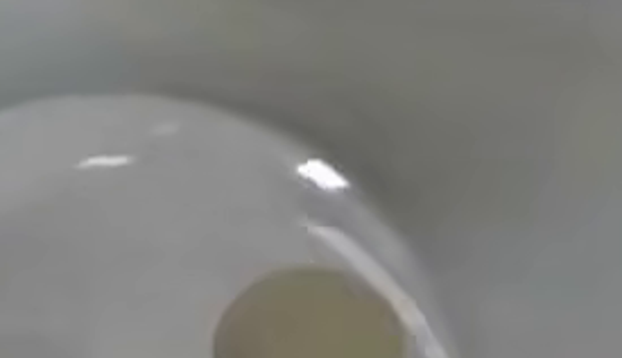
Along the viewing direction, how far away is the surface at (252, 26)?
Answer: Roughly 357 mm
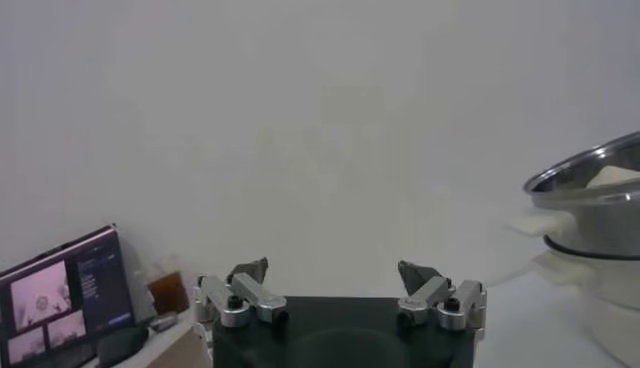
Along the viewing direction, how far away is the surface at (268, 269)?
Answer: Roughly 759 mm
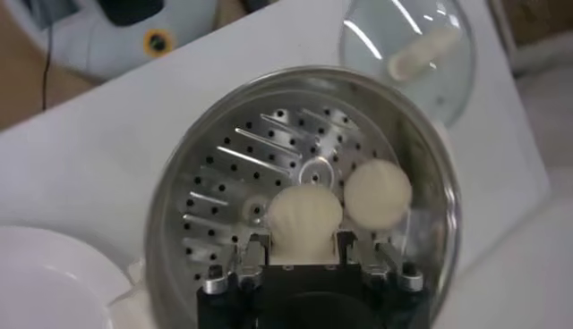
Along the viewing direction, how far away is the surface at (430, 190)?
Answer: Roughly 319 mm
